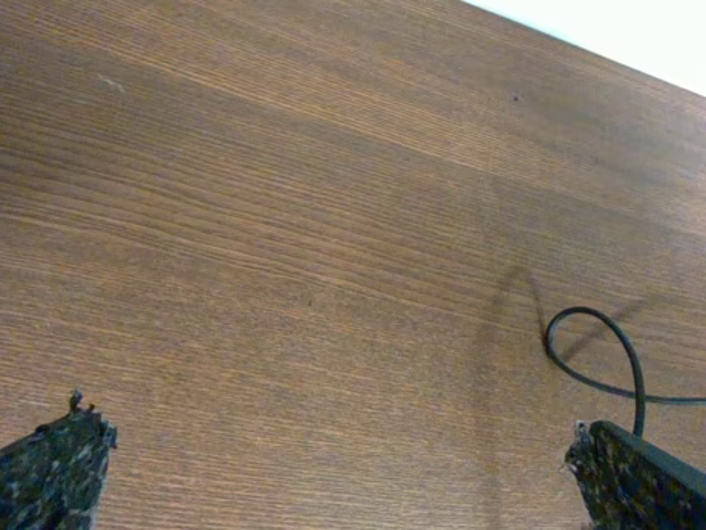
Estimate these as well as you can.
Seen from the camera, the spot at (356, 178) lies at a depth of 30.1 centimetres.
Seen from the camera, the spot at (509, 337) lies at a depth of 29.6 centimetres.
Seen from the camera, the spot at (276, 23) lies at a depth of 32.2 centimetres.
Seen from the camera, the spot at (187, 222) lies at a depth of 26.1 centimetres.
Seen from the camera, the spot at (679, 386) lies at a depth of 32.3 centimetres.
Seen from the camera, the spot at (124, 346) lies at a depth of 23.3 centimetres.
